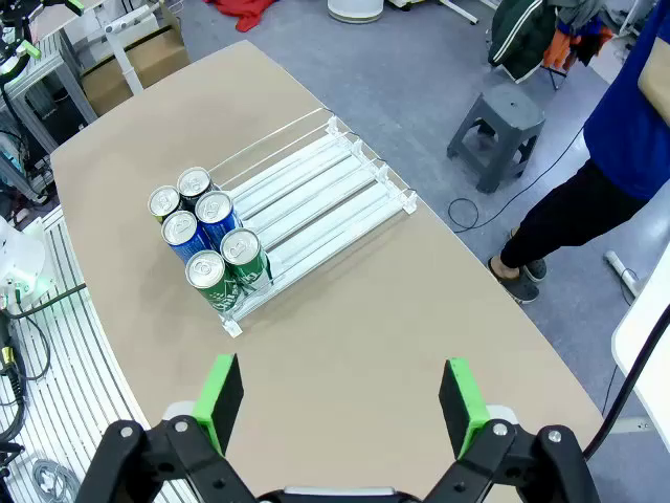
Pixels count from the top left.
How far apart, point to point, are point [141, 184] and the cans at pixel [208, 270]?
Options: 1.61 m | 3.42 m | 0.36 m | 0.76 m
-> 0.36 m
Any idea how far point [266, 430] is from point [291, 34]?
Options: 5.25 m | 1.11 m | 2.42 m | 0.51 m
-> 2.42 m
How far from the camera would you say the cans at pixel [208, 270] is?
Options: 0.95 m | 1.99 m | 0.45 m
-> 0.45 m
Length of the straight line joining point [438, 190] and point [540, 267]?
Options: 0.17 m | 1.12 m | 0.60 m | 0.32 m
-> 0.60 m
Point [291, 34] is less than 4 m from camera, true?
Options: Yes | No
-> Yes
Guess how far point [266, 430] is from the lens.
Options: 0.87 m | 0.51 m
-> 0.51 m
